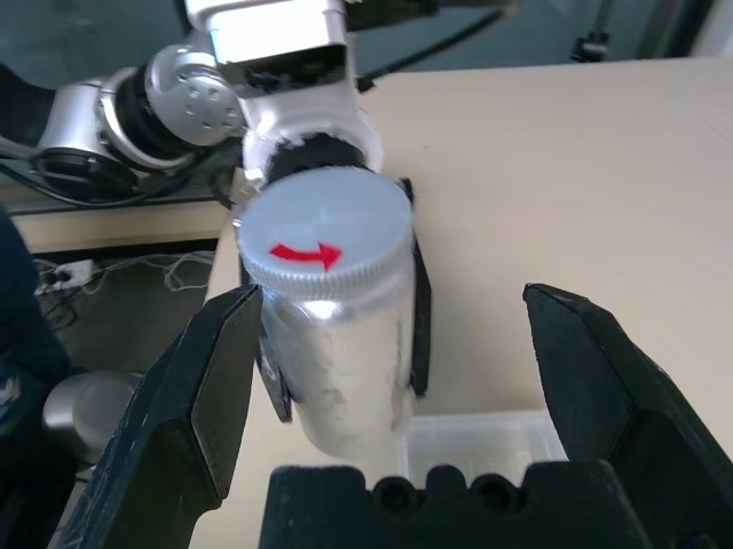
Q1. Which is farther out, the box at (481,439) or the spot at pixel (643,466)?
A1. the box at (481,439)

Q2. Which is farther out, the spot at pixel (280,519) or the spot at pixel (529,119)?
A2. the spot at pixel (529,119)

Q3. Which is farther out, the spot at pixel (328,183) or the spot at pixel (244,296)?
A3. the spot at pixel (328,183)

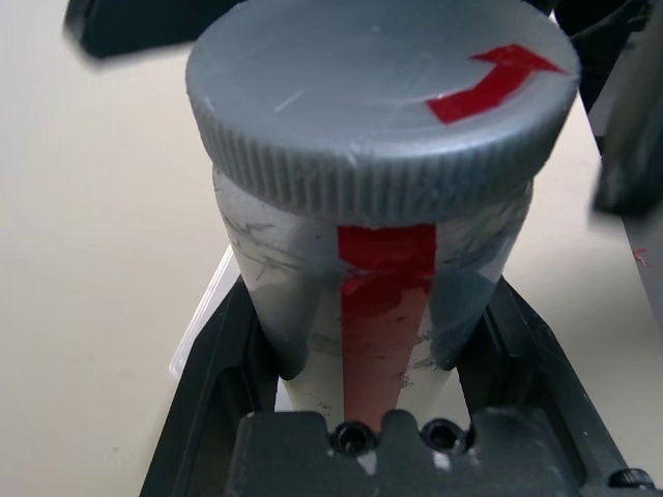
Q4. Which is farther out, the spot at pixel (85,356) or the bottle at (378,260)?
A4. the spot at pixel (85,356)

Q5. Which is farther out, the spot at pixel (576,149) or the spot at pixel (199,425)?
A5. the spot at pixel (576,149)

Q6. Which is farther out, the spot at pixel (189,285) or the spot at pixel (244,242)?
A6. the spot at pixel (189,285)

